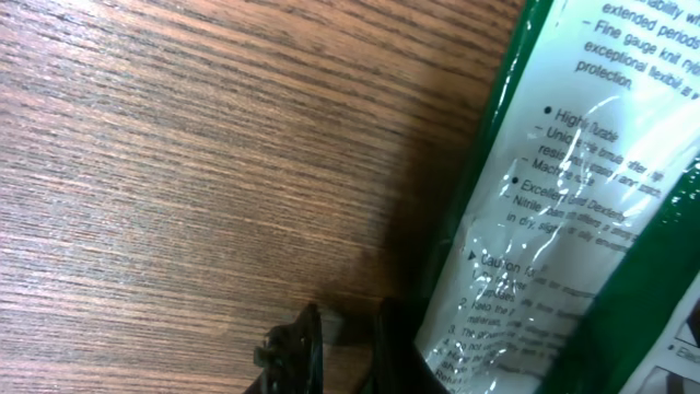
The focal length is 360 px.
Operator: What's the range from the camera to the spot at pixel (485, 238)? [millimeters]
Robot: 83 millimeters
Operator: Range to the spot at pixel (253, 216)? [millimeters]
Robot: 85 millimeters
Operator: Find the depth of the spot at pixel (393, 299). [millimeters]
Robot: 100 millimeters
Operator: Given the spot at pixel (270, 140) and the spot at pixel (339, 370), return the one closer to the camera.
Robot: The spot at pixel (270, 140)
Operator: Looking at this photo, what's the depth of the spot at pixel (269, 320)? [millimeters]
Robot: 95 millimeters
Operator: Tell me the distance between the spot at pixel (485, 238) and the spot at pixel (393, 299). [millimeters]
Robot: 32 millimeters
